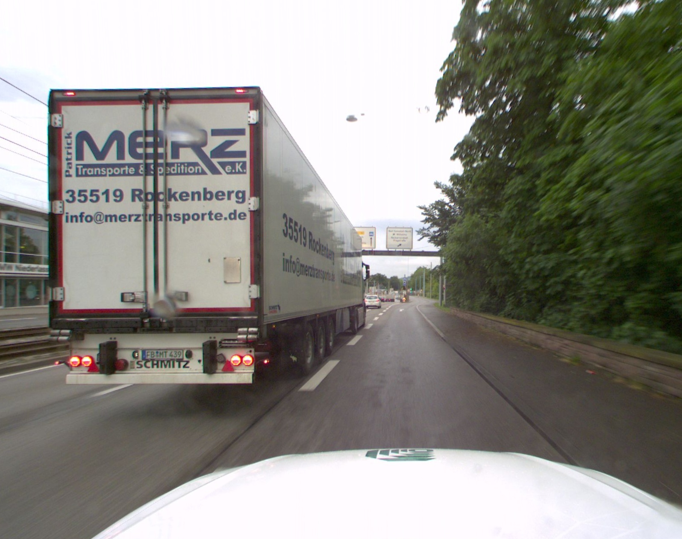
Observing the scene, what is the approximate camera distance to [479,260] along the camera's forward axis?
17744mm

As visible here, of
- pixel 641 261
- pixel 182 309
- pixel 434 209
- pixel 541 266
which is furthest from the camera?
pixel 434 209

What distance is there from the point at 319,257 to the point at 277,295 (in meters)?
3.36

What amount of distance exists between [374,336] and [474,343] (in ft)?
14.3

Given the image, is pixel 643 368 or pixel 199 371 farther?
pixel 643 368

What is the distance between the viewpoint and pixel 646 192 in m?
5.65

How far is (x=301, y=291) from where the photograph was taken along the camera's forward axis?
283 inches

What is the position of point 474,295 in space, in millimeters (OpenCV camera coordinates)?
(7441, 1406, 22216)

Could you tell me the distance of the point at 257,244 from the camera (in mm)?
5028

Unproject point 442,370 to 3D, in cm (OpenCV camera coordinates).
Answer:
(201, 199, 795)

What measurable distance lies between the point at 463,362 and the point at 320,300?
11.2 ft

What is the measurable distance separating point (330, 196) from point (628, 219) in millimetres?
6471

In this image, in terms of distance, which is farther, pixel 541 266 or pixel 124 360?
pixel 541 266

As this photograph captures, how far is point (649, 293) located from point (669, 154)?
3617mm

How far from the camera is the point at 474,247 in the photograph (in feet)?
56.9

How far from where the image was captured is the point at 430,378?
7.19m

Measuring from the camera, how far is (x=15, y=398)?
6.86 meters

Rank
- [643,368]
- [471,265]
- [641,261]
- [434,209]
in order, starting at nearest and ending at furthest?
[643,368], [641,261], [471,265], [434,209]

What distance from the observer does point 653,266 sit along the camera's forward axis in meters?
6.10

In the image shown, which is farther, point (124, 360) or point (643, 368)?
point (643, 368)

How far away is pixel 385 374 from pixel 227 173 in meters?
4.83

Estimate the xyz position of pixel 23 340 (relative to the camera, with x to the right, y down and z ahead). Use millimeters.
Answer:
(-9631, 2209, 13990)

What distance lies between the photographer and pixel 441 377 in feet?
24.0
